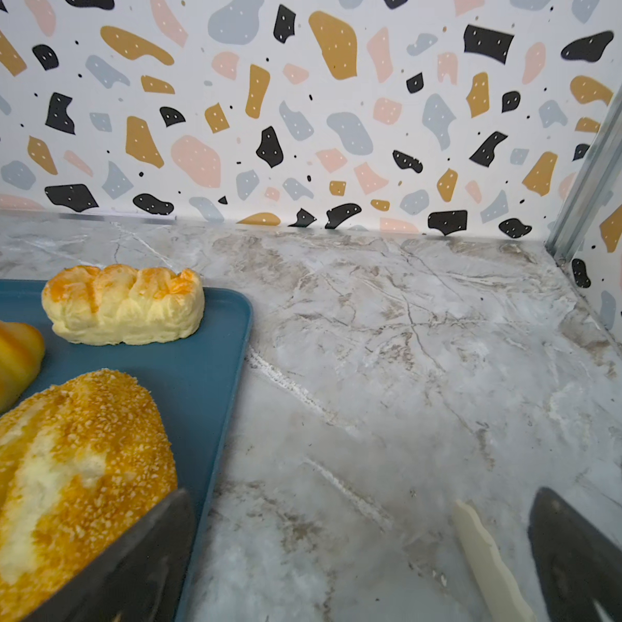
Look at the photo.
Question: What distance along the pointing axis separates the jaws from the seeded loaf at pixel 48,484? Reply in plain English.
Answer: Looking down the gripper's axis, the fingertips are behind the seeded loaf at pixel 48,484 by 4.5 centimeters.

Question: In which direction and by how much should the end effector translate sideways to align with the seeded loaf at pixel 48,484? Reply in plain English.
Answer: The side offset from the fingertips to the seeded loaf at pixel 48,484 works out to 14.4 centimeters left.

